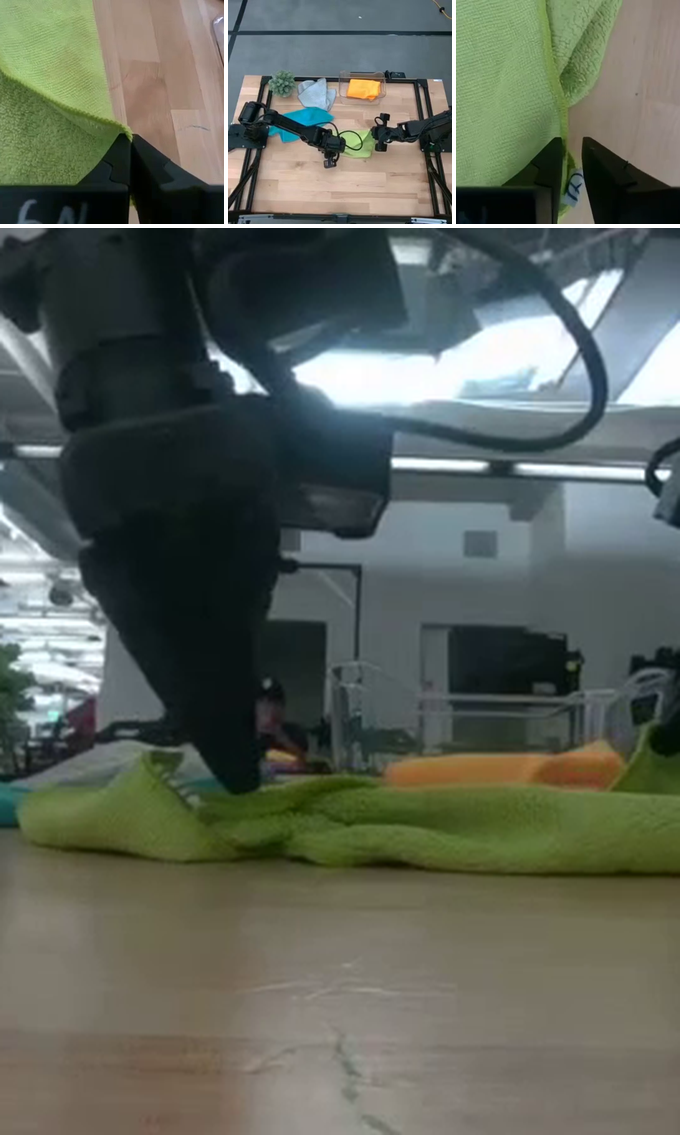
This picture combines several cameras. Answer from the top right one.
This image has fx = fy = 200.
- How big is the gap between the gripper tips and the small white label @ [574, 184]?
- The separation between the fingertips and the small white label @ [574, 184] measures 0.028 m.
